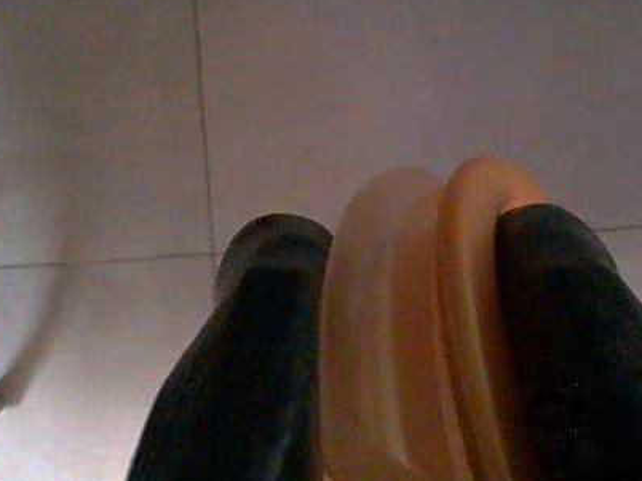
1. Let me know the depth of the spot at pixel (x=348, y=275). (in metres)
I'd estimate 0.088 m.
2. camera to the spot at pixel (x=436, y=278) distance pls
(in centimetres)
8.2 cm, roughly.
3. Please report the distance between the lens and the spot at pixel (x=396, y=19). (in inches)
Maybe 24.2 in.
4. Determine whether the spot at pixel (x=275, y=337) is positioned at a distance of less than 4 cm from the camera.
No.
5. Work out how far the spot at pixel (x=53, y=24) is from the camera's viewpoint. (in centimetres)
60.5 cm from the camera.
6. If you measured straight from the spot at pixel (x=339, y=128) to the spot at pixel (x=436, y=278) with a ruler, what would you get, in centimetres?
The distance is about 55.8 cm.
